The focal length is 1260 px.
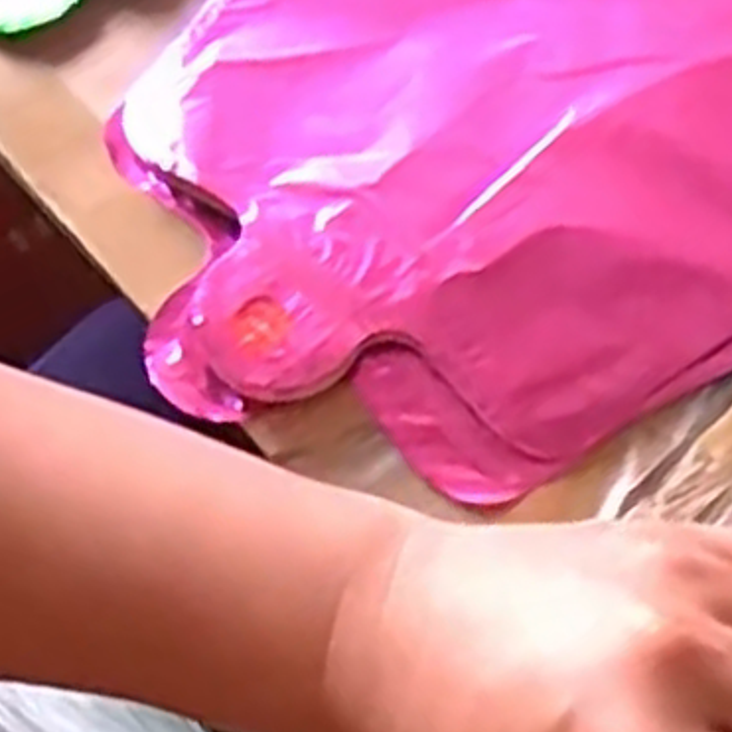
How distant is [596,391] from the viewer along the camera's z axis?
328 mm

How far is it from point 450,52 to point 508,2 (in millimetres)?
27

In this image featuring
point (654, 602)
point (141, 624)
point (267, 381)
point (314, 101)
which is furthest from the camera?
point (314, 101)

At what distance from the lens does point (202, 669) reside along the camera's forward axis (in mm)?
275

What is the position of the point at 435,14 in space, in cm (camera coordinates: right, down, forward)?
(2.1, -10.7, 37.6)

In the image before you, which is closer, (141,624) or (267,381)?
(141,624)

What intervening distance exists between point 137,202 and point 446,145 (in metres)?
0.09

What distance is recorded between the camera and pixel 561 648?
0.789 ft

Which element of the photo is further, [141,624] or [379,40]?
[379,40]

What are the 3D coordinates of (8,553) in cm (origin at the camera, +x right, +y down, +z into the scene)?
(-7.4, 3.9, 26.5)

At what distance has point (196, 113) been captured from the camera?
363mm

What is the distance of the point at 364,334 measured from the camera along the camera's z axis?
33.0 centimetres

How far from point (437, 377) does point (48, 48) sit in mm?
166

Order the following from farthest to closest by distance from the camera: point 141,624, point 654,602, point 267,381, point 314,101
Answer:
point 314,101 > point 267,381 > point 141,624 > point 654,602

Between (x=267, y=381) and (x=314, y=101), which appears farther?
(x=314, y=101)

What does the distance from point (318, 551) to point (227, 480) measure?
2.6cm

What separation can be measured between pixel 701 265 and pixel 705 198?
0.79 inches

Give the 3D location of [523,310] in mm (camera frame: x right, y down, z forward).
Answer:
(42, -15, 330)

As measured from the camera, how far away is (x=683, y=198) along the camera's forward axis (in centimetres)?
34.3

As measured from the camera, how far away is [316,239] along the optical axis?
34.0 centimetres

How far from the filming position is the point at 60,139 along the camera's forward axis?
0.38m

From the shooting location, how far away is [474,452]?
0.33 metres

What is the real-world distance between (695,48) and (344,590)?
202 millimetres
